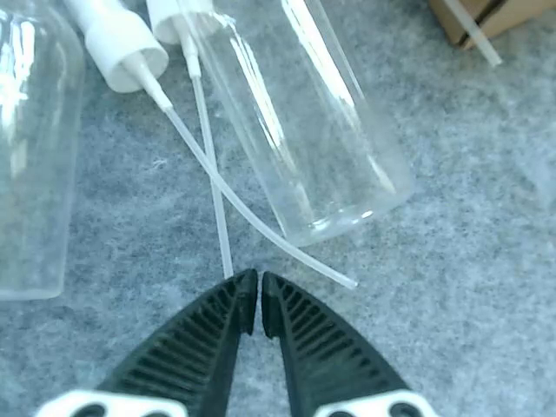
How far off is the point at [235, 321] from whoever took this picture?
The point at [235, 321] sits about 0.107 m away.
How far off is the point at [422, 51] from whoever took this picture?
The point at [422, 51] sits about 0.148 m away.
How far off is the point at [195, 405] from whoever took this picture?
The point at [195, 405] sits about 0.077 m away.
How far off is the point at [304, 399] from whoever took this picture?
The point at [304, 399] sits about 0.079 m away.
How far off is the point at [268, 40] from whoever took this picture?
The point at [268, 40] sits about 0.149 m away.
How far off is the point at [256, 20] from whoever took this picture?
The point at [256, 20] sits about 0.150 m away.
